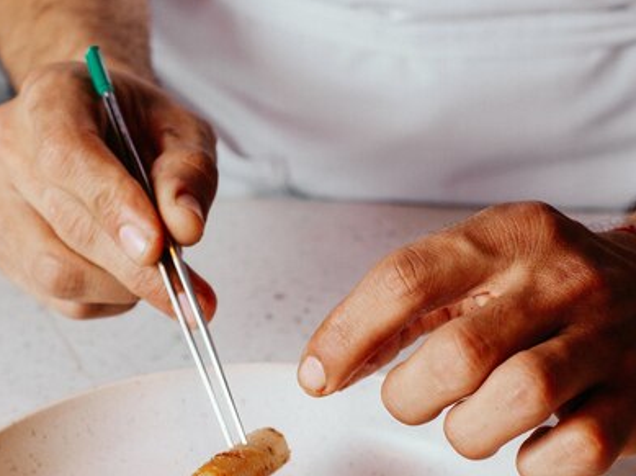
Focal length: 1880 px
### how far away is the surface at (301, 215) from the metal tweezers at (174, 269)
279 mm

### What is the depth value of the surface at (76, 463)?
700 mm

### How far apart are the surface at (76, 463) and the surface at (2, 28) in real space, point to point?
310 mm

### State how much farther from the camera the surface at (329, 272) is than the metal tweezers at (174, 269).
205 mm

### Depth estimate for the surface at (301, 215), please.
947 mm

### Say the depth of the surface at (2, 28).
919 mm

